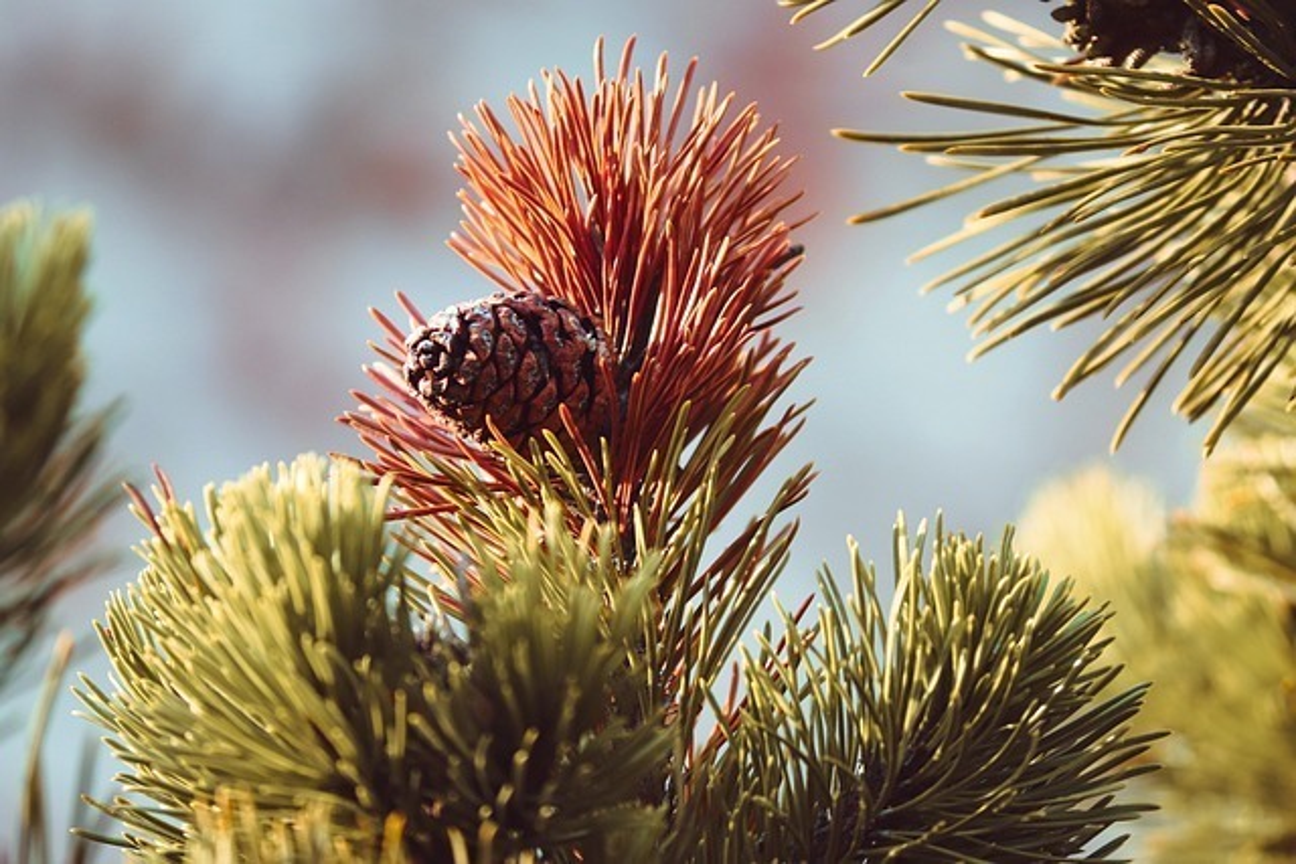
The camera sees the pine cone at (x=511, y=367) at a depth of 47.2 cm.
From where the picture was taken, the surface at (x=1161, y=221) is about 50.9 cm away.
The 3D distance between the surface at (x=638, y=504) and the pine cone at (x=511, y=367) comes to 3.7 cm.
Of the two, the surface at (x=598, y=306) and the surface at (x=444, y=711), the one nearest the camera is the surface at (x=444, y=711).
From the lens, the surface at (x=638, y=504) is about 47.5 cm away.
